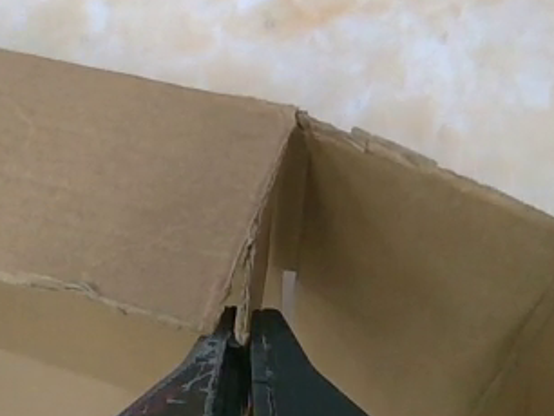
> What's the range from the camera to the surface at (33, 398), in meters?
about 0.286 meters
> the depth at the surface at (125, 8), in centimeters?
about 38.2 centimeters
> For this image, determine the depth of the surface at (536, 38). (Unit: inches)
about 13.4 inches
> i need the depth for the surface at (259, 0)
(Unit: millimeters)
about 371 millimeters
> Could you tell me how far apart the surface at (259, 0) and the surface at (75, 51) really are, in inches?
about 4.0 inches
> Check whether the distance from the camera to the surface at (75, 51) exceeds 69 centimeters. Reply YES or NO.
NO
